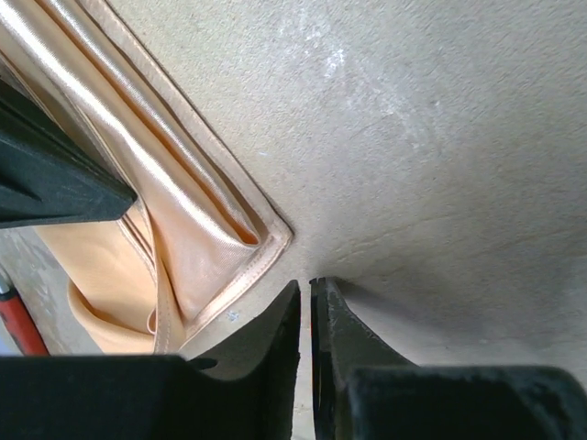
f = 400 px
How much farther from the camera is the point at column 85, row 259 than the point at column 220, row 154, in mm? Format: JSON
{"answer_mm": 87}
depth check: the point at column 425, row 179 beyond the point at column 309, row 376? Format: JSON
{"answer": false}
Can you tell how far the point at column 286, row 92 is from the camera, in mm? Format: JSON
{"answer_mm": 126}
